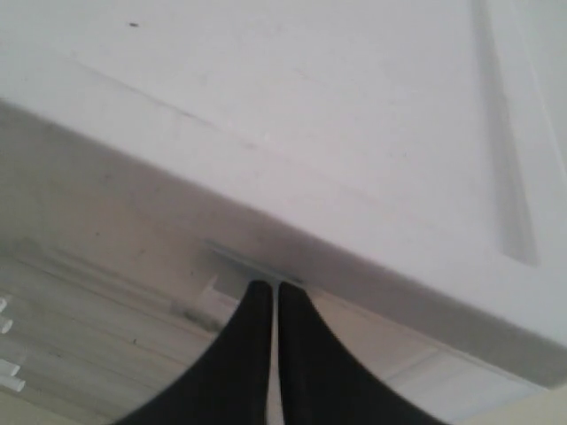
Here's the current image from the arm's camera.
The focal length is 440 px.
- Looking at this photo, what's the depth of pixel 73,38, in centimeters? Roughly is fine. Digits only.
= 12
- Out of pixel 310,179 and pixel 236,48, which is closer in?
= pixel 310,179
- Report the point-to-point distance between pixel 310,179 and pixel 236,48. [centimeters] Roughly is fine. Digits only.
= 6
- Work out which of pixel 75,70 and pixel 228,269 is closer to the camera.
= pixel 75,70
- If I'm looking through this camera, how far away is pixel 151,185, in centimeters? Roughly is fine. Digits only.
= 10
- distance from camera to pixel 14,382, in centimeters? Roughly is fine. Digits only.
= 22
